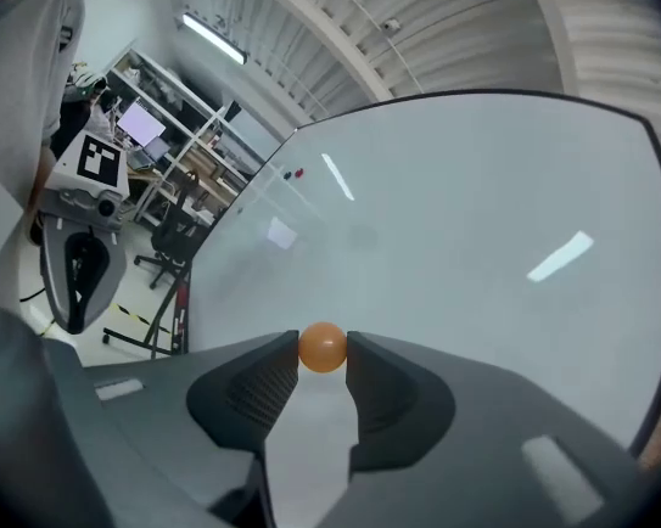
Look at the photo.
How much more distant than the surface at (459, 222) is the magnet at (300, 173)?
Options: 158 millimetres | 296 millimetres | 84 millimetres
296 millimetres
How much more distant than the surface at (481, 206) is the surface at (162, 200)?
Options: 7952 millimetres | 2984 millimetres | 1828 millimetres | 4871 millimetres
1828 millimetres
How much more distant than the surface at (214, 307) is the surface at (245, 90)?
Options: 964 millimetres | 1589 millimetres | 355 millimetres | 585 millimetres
1589 millimetres
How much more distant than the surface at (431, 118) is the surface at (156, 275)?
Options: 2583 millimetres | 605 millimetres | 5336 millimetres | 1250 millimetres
1250 millimetres
